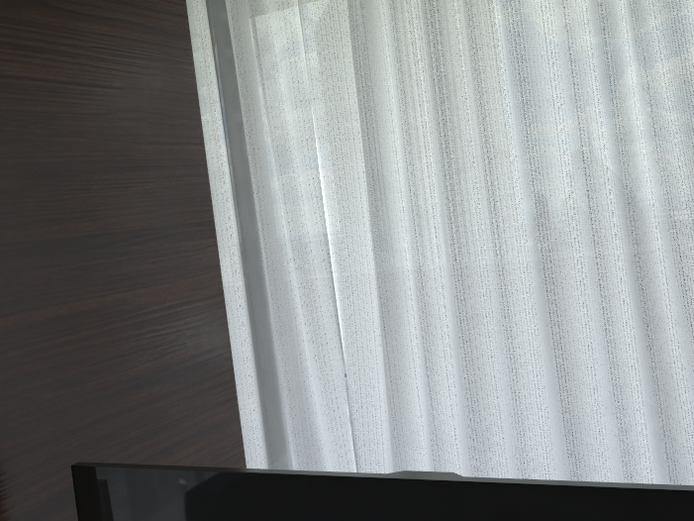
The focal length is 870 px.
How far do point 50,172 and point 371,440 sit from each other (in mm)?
1500

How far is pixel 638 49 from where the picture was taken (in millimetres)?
2241

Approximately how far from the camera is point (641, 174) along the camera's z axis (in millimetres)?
2309

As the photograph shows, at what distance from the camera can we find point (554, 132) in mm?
2410

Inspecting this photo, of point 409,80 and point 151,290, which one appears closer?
point 151,290

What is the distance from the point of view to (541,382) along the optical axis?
8.26 feet

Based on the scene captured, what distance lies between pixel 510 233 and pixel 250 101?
0.91 metres

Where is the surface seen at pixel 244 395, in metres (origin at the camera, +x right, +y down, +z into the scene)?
(-0.34, 0.45, 2.92)

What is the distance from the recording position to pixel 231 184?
9.48ft

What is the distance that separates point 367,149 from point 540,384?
83 centimetres

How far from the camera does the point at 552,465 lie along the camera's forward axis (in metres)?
2.53

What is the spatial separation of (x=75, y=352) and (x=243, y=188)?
1306 millimetres

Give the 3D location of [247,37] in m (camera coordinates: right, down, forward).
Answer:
(-0.32, -0.71, 2.75)

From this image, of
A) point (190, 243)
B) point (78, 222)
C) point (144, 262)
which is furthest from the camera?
point (190, 243)

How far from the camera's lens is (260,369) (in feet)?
9.37

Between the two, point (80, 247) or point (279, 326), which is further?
point (279, 326)

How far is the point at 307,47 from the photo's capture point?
2675mm

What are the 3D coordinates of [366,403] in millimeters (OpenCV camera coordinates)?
(59, 440, 2726)

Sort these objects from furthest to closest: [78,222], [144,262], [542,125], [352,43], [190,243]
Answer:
1. [352,43]
2. [542,125]
3. [190,243]
4. [144,262]
5. [78,222]

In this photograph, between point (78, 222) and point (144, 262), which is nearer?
point (78, 222)

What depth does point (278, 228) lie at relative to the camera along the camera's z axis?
110 inches

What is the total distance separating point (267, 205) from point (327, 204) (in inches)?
8.0

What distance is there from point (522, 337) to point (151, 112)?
1.24 metres
